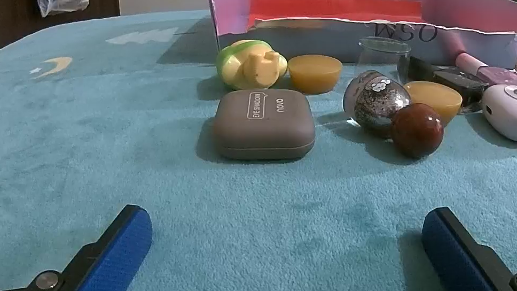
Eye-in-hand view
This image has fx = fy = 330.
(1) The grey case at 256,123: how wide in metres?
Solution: 0.047
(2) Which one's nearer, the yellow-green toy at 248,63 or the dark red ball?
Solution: dark red ball
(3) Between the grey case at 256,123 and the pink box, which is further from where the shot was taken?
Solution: pink box
